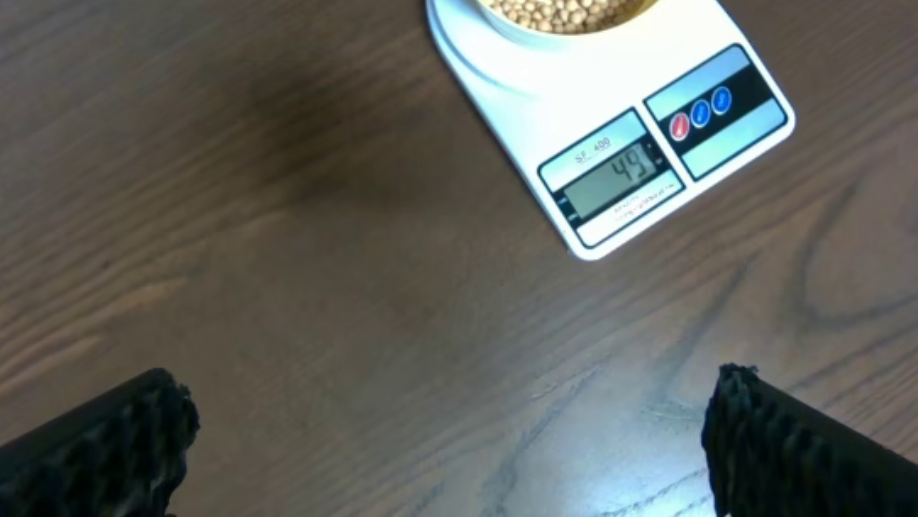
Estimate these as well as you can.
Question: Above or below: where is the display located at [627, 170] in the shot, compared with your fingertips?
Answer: Above

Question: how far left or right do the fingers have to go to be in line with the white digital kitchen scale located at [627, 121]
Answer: 99 mm right

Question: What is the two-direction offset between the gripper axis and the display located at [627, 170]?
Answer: 99 mm right, 43 mm down

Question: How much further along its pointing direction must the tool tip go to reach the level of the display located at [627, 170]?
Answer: About 220 mm

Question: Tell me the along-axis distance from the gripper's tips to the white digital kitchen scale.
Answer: About 233 mm

